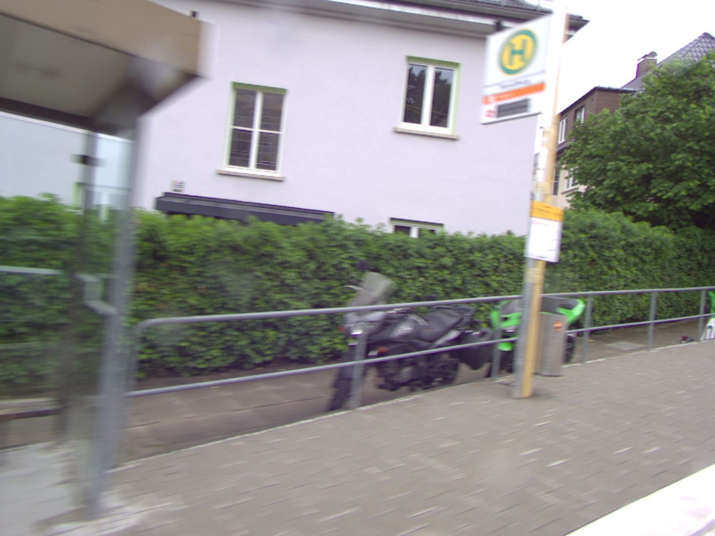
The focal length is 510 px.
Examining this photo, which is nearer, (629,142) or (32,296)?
(32,296)

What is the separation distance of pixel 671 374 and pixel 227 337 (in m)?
5.06

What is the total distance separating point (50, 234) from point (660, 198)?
15.8 m

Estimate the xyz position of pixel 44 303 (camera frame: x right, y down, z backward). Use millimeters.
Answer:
(-3302, 363, -5093)

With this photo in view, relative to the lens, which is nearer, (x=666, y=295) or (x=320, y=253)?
(x=320, y=253)

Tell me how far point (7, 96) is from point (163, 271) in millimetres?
2892

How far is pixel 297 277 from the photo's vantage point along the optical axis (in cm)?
678

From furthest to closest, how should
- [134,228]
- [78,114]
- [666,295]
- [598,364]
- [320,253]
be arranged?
[666,295] → [320,253] → [598,364] → [134,228] → [78,114]

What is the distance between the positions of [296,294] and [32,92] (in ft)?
13.6

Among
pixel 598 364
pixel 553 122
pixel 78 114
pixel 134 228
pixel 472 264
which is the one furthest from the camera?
pixel 472 264

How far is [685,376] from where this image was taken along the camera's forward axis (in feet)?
19.2

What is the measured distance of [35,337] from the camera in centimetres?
511

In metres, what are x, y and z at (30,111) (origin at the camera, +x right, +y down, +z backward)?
(-2.23, -1.02, -3.25)

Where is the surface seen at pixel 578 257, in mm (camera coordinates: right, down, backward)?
(4308, -210, -10374)

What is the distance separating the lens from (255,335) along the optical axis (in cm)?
651

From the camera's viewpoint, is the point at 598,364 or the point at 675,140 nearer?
the point at 598,364

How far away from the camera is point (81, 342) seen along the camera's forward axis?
5.47 m

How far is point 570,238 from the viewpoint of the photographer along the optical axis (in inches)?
397

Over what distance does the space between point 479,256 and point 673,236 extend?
856cm

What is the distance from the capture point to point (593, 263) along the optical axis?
10.8 m

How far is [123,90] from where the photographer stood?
2.38 metres

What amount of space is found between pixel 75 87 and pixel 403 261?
545 centimetres

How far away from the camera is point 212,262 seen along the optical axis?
6.09 m
